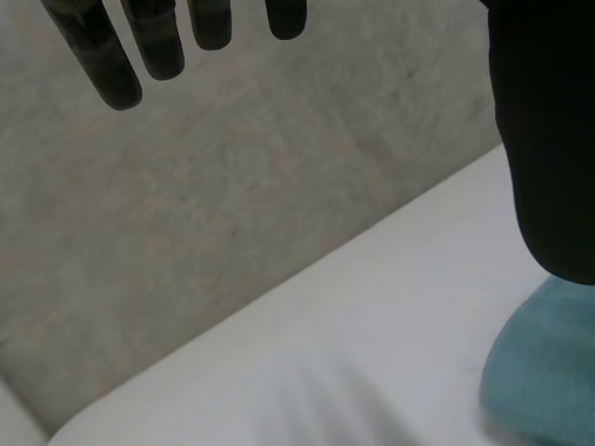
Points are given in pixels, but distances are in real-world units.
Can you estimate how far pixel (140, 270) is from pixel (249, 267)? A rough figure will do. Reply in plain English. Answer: Somewhere around 15 cm.
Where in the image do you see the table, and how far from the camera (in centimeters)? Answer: (312, 369), 43 cm
